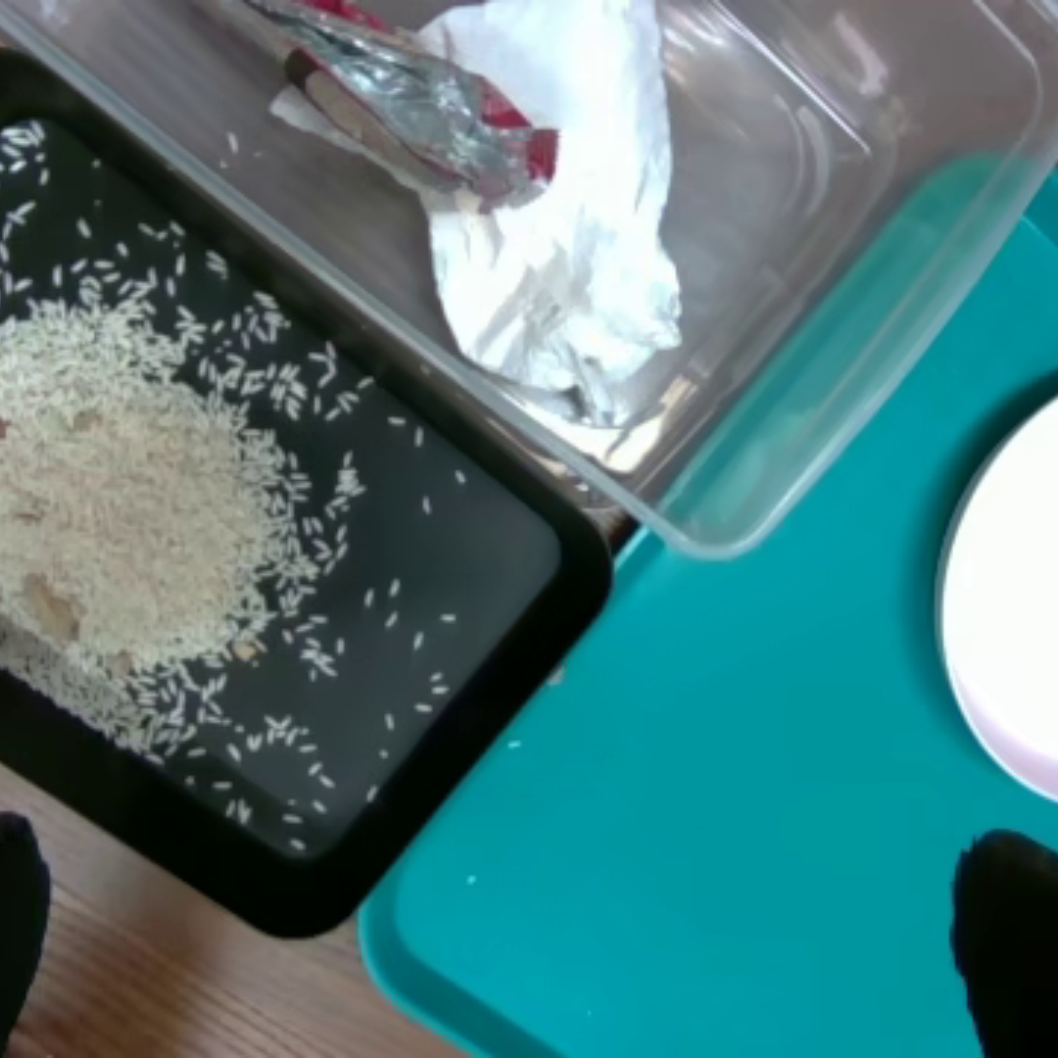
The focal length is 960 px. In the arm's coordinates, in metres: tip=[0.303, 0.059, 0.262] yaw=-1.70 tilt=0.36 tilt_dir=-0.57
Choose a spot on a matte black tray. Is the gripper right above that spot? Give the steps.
Matte black tray: at (454, 548)
Going straight down, the gripper lands at: (389, 529)
Offset right in the picture: about 0.025 m
Offset up in the picture: about -0.008 m
Picture right, in the arm's axes = (cos(yaw), sin(yaw)) = (cos(-1.70), sin(-1.70)) = (-0.129, -0.992)
Picture up, in the arm's axes = (-sin(yaw), cos(yaw)) = (0.992, -0.129)
Move = offset right * picture right + offset up * picture up = 0.025 * (-0.129, -0.992) + (-0.008) * (0.992, -0.129) = (-0.011, -0.024) m
New position = tip + move = (0.303, 0.059) + (-0.011, -0.024) = (0.292, 0.035) m
Length of the move = sqrt((-0.011)^2 + (-0.024)^2) = 0.026 m
Lined up (within 0.02 m)? 0.026 >= 0.02, so no
